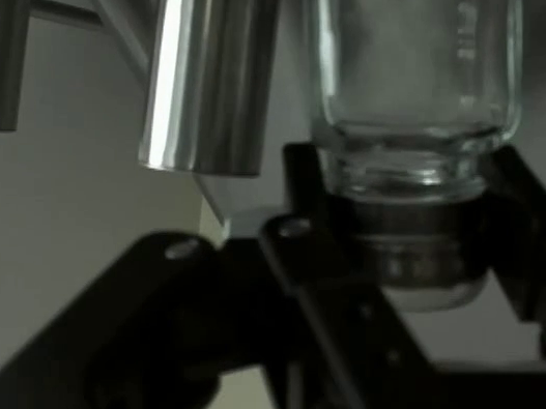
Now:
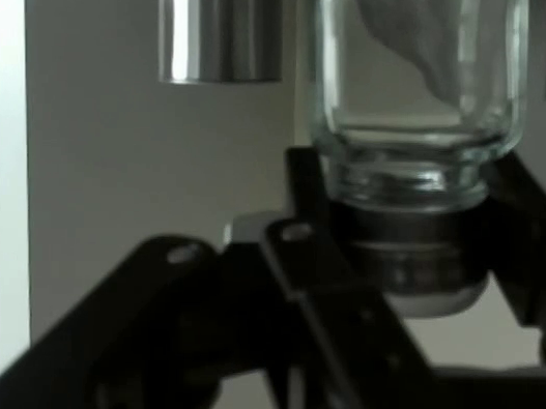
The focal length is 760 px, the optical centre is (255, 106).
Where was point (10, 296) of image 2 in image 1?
out of view
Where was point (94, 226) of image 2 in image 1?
out of view
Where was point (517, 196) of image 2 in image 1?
on the gripper
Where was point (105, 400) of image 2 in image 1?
on the gripper
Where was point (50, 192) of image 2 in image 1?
out of view
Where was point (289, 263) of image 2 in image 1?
on the gripper
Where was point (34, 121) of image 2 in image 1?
out of view
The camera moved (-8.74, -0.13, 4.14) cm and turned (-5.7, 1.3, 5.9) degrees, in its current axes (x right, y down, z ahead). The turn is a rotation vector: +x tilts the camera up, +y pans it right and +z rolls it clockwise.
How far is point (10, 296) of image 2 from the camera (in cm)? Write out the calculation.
Match in image 1: out of view, so can't triangulate
Depth by eye ≈ 33.7 cm
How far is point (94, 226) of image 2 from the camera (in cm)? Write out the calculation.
Match in image 1: out of view, so can't triangulate
Depth by eye ≈ 37.0 cm
